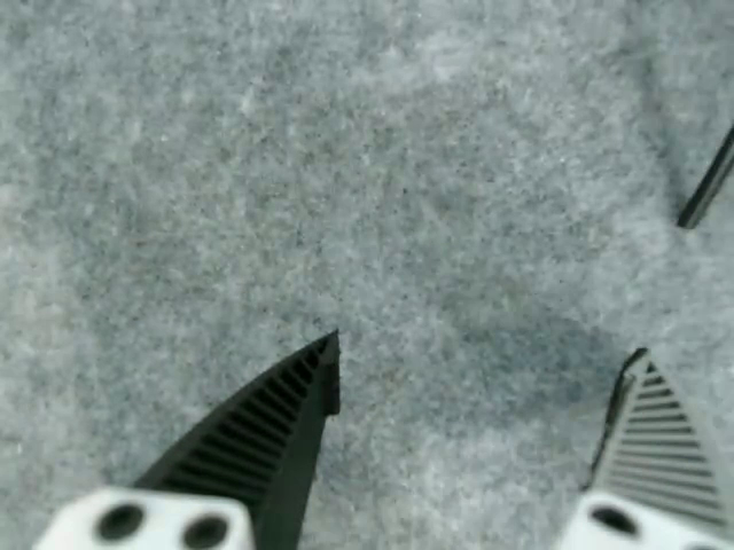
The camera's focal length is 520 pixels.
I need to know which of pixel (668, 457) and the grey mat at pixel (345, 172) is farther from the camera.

the grey mat at pixel (345, 172)

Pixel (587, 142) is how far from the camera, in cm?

12.1 cm

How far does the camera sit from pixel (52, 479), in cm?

14.6 cm

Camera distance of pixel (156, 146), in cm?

14.0 cm

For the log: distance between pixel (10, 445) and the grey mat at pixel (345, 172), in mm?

124 mm

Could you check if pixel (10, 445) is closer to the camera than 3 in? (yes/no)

no

